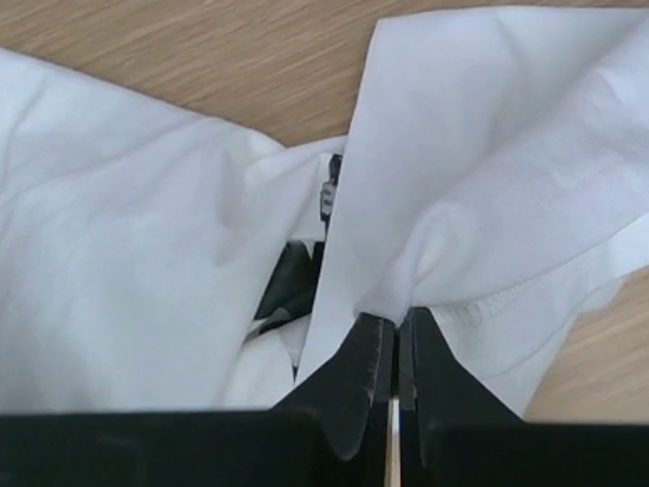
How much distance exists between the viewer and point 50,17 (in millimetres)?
378

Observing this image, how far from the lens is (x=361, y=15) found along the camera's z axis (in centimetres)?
35.4

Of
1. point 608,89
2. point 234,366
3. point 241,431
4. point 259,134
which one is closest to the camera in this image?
point 241,431

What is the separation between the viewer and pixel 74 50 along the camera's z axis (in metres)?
0.376

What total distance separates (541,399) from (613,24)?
0.201 metres

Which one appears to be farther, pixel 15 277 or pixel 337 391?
pixel 15 277

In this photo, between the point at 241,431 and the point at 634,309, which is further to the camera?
the point at 634,309

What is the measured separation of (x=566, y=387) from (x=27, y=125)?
1.040ft

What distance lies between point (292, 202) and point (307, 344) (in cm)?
6.9

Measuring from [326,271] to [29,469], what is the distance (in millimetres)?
285

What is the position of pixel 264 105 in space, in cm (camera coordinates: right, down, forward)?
(-3.2, -7.4, 35.9)

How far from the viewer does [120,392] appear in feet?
1.025

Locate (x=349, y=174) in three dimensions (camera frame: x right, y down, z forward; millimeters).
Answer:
(13, -35, 328)

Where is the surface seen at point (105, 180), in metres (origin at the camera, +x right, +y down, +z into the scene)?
(-0.106, -0.031, 0.335)

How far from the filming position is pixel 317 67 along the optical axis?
0.356 meters

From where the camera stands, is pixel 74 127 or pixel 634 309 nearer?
pixel 634 309

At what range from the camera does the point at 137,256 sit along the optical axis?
31.9 cm

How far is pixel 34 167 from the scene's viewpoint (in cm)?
35.5

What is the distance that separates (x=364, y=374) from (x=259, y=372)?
0.229 metres

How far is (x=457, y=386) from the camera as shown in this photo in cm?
9.3

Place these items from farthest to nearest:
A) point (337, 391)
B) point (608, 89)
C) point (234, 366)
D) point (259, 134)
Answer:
1. point (259, 134)
2. point (234, 366)
3. point (608, 89)
4. point (337, 391)

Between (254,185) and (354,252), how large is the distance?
6.1 centimetres

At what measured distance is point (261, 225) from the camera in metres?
0.321
